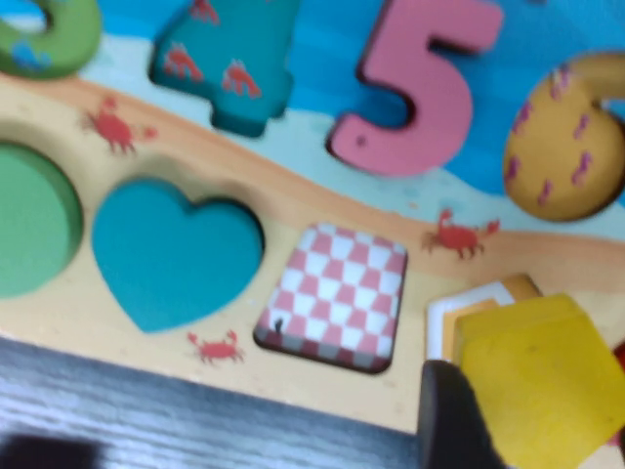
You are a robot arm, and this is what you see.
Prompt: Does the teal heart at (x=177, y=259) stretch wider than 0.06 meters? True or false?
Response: False

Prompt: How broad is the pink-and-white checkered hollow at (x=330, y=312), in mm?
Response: Approx. 24 millimeters

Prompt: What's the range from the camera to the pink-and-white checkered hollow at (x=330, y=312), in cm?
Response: Approx. 11.4 centimeters

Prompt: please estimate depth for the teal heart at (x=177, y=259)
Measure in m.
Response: Approx. 0.102 meters

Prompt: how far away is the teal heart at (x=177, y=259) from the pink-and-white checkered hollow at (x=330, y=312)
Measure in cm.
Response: Approx. 3.2 centimeters

